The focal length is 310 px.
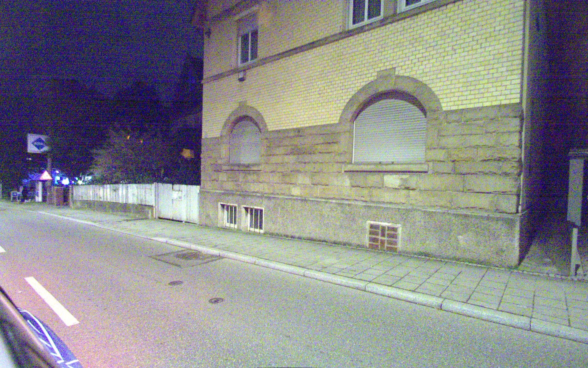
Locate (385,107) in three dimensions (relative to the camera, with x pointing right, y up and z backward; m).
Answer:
(2.10, 1.60, -6.69)

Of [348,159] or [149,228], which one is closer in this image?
[348,159]

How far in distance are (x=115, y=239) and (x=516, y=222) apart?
9.50m

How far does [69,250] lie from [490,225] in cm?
891

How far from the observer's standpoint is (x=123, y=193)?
609 inches

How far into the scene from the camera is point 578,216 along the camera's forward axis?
9.26 metres

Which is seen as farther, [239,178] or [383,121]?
[239,178]

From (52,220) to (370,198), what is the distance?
50.8 feet

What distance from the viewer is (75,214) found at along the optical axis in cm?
1699

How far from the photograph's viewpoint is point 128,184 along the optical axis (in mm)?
16072

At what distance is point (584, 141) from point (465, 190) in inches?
274

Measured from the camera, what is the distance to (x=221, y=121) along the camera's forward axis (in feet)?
33.3

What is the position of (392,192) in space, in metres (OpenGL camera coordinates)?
(2.11, -0.18, -6.28)

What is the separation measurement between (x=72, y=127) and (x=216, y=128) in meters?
23.8

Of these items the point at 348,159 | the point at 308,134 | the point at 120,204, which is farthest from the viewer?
the point at 120,204

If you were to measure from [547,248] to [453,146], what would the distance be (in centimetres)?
307

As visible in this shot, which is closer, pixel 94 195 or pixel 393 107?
pixel 393 107

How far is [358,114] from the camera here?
23.1ft

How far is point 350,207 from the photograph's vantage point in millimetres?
6866

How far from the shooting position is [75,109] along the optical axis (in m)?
30.4

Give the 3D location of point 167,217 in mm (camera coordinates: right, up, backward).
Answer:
(-5086, -1393, -12703)

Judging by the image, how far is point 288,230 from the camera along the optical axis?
8104 millimetres

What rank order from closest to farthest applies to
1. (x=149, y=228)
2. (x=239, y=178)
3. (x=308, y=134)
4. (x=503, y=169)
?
(x=503, y=169) < (x=308, y=134) < (x=239, y=178) < (x=149, y=228)
